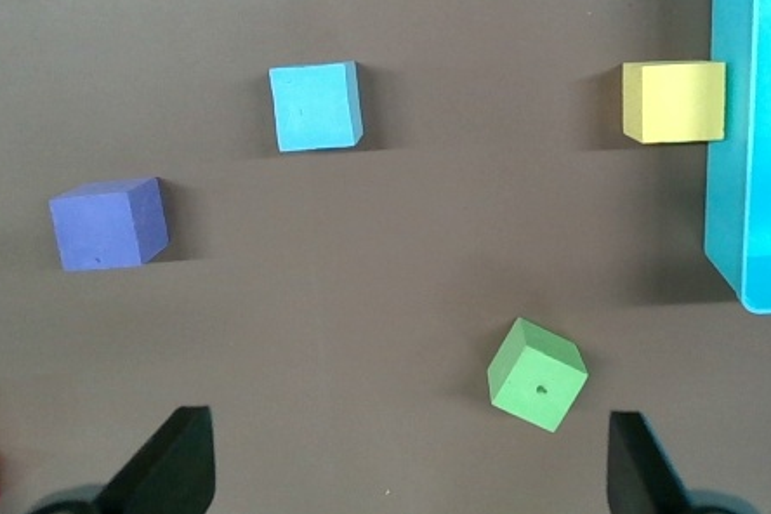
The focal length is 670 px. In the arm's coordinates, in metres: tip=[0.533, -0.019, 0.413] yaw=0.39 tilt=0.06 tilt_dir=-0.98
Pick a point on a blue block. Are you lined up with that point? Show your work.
Blue block: at (112, 226)
Where the gripper would land: (437, 165)
Offset right in the image ≈ -0.253 m
Offset up in the image ≈ -0.035 m
Image right, in the arm's axes = (cos(yaw), sin(yaw)) = (cos(0.39), sin(0.39)) = (0.925, 0.380)
Image up, in the arm's axes = (-sin(yaw), cos(yaw)) = (-0.380, 0.925)
Move = offset right × image right + offset up × image up = -0.253 × (0.925, 0.380) + (-0.035) × (-0.380, 0.925) = (-0.221, -0.129) m
Goal = tip + move = (0.533, -0.019) + (-0.221, -0.129) = (0.312, -0.148) m
Length of the move = √((-0.221)² + (-0.129)²) = 0.256 m
Lined up (within 0.02 m)? 0.256 ≥ 0.02, so no
